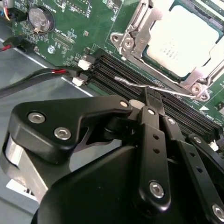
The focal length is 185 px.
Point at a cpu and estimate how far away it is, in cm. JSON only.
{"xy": [185, 32], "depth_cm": 13.3}
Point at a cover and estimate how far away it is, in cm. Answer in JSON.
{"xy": [189, 77], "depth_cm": 15.2}
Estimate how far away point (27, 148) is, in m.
0.070
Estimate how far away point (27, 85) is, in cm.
13.7
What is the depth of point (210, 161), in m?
0.104
